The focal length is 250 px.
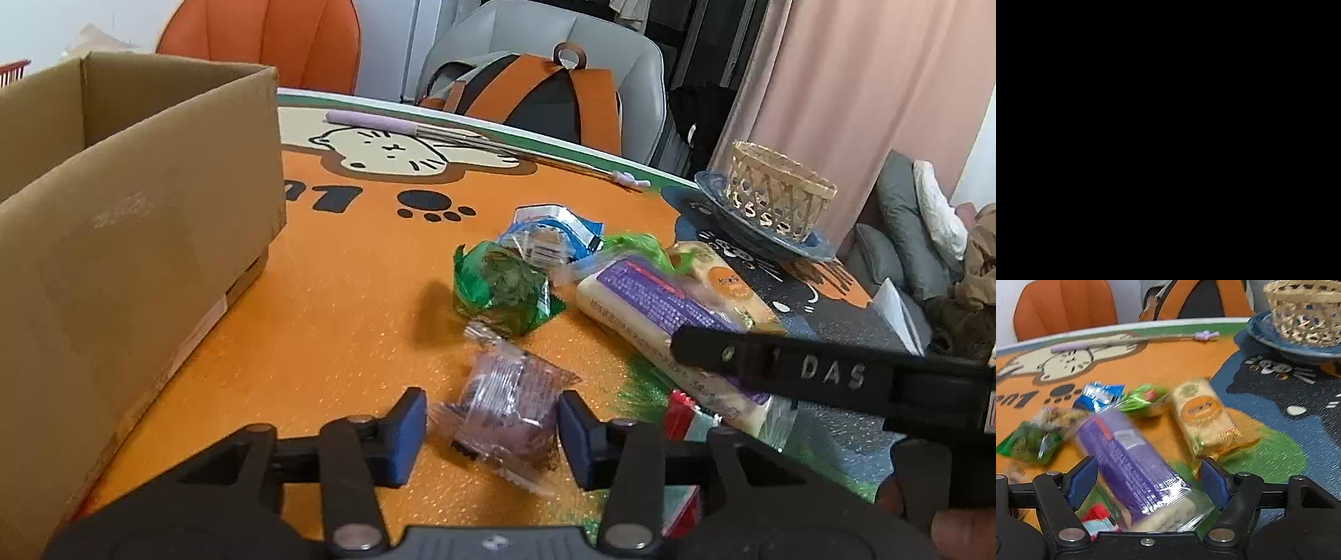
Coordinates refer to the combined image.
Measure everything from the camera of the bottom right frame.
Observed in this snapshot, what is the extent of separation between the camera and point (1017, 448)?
19.2cm

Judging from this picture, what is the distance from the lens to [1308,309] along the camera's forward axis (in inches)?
8.57

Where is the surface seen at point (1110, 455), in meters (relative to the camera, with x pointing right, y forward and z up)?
(-0.038, 0.165, -0.024)

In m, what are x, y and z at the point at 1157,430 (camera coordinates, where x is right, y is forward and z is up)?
(-0.010, 0.224, -0.009)

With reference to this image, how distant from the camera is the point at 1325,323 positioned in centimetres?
22.0

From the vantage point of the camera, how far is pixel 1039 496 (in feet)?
0.243

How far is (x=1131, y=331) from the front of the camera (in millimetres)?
446

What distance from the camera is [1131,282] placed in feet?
3.237

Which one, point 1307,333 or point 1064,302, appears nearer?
point 1307,333

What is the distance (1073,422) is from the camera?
0.705 feet

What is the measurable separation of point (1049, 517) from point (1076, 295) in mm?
1116

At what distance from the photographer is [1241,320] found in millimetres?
394

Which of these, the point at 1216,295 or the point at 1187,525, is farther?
the point at 1216,295

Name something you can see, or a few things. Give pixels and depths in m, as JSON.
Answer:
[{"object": "plate", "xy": [1308, 353], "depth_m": 0.222}, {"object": "long cracker pack", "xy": [1133, 471], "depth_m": 0.148}, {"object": "basket", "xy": [1309, 311], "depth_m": 0.218}, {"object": "backpack", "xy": [1198, 295], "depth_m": 0.642}]

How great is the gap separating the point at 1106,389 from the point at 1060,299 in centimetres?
97.9

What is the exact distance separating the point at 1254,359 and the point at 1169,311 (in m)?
0.454

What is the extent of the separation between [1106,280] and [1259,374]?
3.289ft

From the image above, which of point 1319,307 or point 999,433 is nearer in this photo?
point 1319,307
